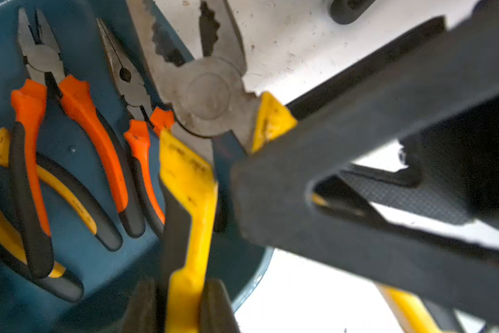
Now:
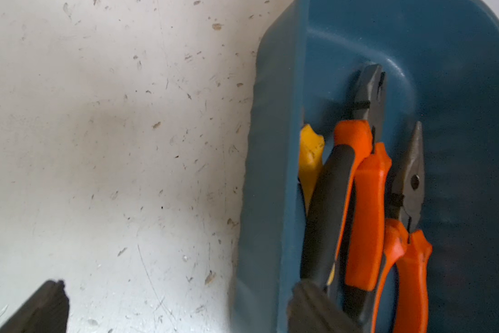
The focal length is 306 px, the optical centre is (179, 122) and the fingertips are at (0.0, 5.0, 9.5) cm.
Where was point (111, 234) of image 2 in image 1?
out of view
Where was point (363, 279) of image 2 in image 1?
[119, 201]
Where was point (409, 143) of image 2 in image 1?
[103, 44]
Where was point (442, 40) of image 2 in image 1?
out of view
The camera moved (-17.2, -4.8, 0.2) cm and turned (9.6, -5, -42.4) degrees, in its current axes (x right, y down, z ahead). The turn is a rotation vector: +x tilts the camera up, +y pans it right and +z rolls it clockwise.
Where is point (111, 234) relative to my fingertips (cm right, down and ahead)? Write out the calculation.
Same point in image 1: out of view, so can't triangulate
Estimated depth: about 16.9 cm
Right of the camera: about -3.8 cm
Down from the camera: about 5.8 cm
Offset = (right, down, depth) - fingertips = (-3.8, 5.8, 16.9) - (0.0, 5.0, 9.5) = (-3.8, 0.8, 7.4) cm
Would the fingertips close on that exact spot? no
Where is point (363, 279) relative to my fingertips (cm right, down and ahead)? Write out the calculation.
Same point in image 1: (119, 201)
Lens distortion: small
With the camera's turn undone = (119, 201) rotated by (-9.6, 5, 42.4) degrees = (86, 197)
Parallax in x = 86 - 363 = -277 px
Pixels from centre = 86 - 179 = -93 px
Depth = (focal length * move right - pixels from centre * move ahead) / parallax = (306 * (-17.2) - (-93) * 0.2) / (-277) = (-5263.2 - (-18.6)) / (-277) = -5244.6 / (-277) = 18.9 cm
Right of the camera: about 11.4 cm
Down from the camera: about 9.1 cm
Offset = (right, down, depth) - fingertips = (11.4, 9.1, 18.9) - (0.0, 5.0, 9.5) = (11.4, 4.1, 9.4) cm
Would the fingertips close on that exact spot? no
